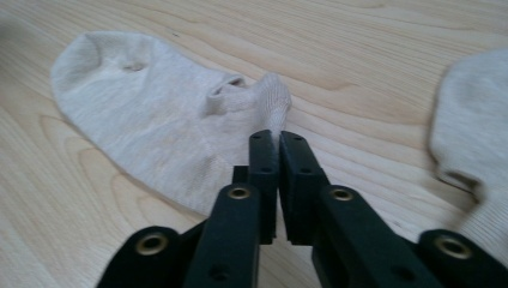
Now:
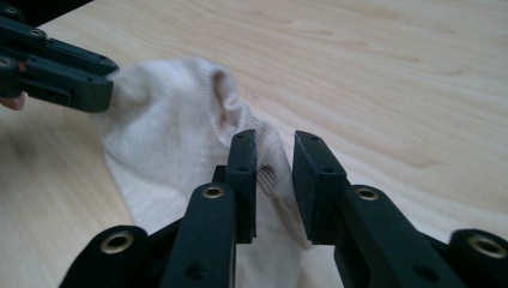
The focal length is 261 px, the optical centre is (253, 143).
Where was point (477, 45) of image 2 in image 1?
out of view
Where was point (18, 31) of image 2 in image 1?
moved
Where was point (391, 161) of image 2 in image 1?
[305, 86]
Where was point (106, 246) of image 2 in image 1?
on the gripper
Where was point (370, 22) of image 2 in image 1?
out of view
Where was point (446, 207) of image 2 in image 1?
[353, 123]
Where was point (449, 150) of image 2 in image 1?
[363, 73]
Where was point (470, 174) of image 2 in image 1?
[379, 93]
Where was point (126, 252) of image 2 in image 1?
on the gripper
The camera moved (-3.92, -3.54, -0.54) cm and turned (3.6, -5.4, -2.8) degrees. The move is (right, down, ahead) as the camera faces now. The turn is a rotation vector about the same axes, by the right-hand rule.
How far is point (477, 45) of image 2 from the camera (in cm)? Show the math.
In image 1: out of view, so can't triangulate
Depth ~ 23.0 cm
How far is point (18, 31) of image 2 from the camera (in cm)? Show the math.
In image 1: it moved, so can't triangulate
Depth ~ 14.9 cm
